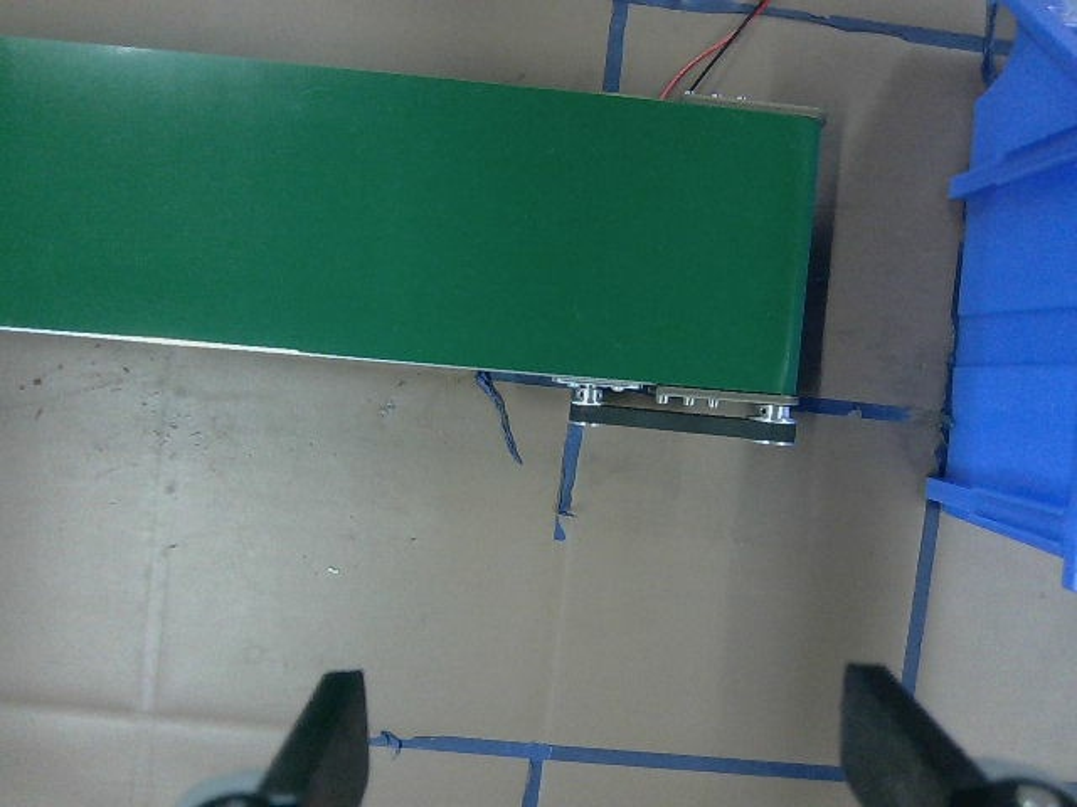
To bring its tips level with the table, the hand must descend 13.1 in.
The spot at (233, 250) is 2.7 in above the table.
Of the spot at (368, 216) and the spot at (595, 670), the spot at (595, 670) is lower.
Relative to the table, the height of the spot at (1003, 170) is 2.3 in.
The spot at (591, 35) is 0.0 in above the table.
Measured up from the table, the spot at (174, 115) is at 2.6 in.
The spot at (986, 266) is 1.3 in above the table.
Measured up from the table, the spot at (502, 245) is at 2.7 in.
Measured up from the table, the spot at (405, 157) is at 2.7 in.
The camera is 19.3 in above the table.
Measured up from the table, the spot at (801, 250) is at 2.7 in.
